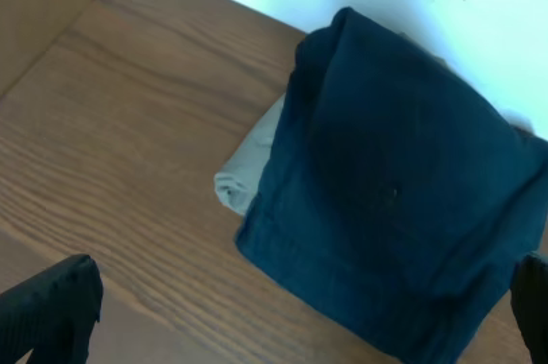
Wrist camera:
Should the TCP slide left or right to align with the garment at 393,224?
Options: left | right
right

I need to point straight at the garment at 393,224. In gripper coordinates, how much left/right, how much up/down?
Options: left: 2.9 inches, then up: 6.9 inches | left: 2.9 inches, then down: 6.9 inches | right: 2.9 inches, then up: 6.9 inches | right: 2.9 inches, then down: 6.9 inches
right: 2.9 inches, then down: 6.9 inches

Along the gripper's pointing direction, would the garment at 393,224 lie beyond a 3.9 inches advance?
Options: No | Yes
Yes

